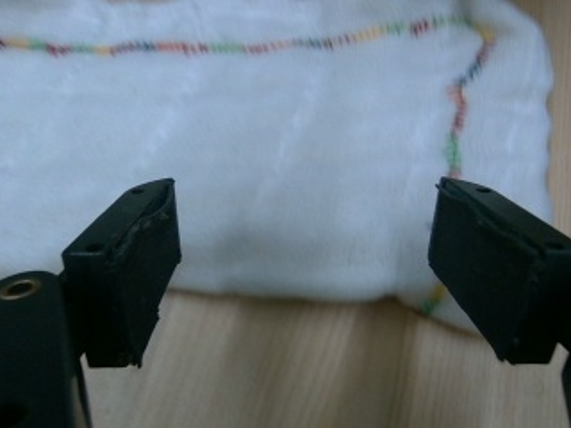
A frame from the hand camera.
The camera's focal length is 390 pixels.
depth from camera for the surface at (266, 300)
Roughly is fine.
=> About 5 inches.
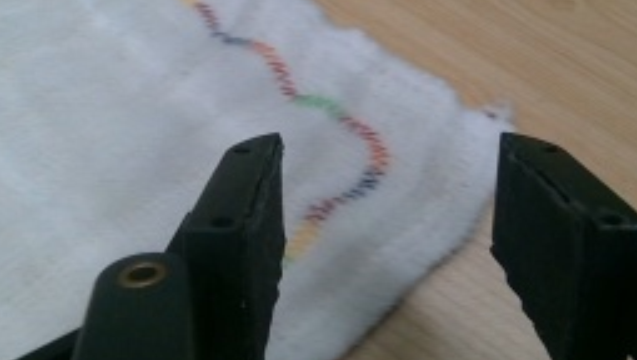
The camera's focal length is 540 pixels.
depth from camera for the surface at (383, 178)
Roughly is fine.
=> About 6 inches.
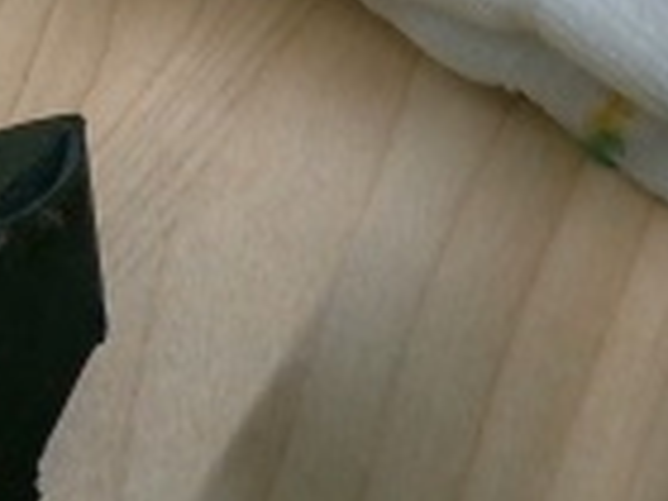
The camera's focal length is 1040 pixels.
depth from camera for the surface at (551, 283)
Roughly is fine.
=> About 5 inches.
